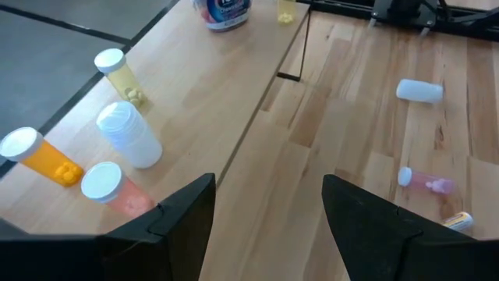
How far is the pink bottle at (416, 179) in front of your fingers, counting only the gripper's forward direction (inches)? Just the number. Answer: 8.9
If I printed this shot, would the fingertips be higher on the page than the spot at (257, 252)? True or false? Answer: True
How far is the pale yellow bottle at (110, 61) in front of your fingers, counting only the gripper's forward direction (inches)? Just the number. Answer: 5.9
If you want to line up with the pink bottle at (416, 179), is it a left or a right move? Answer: right
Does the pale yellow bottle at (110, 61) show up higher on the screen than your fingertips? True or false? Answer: True
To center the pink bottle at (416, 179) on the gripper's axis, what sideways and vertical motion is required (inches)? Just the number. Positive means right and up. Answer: [9.0, -4.7]
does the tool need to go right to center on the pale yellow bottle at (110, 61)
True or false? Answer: False
